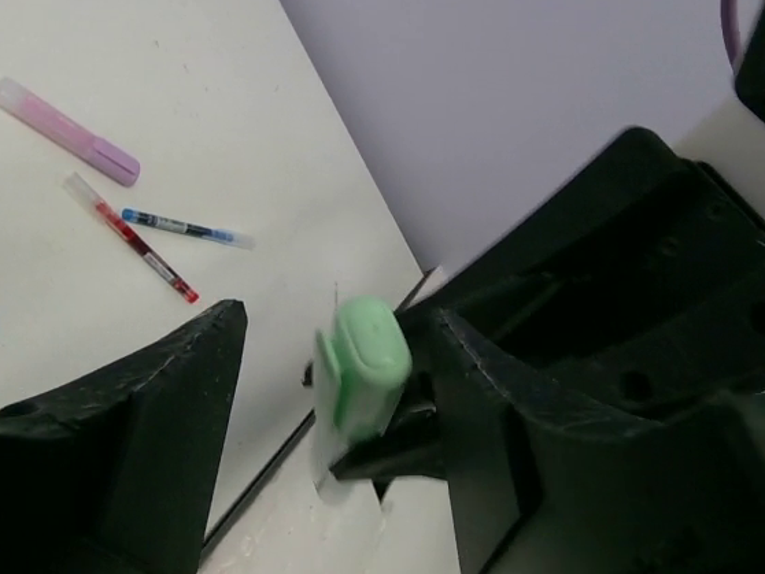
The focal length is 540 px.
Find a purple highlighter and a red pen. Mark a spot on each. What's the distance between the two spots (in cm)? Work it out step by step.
Purple highlighter: pixel (15, 99), depth ≈ 40.1 cm
Red pen: pixel (82, 192), depth ≈ 41.9 cm
Offset across the image ≈ 8.0 cm
Depth offset = 41.9 − 40.1 = 1.8 cm
Distance = √(offset across the image² + depth offset²) = √(8.0² + 1.8²) = 8.2 cm
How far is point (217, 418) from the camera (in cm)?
12.5
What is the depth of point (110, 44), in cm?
49.4
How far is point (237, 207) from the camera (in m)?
0.555
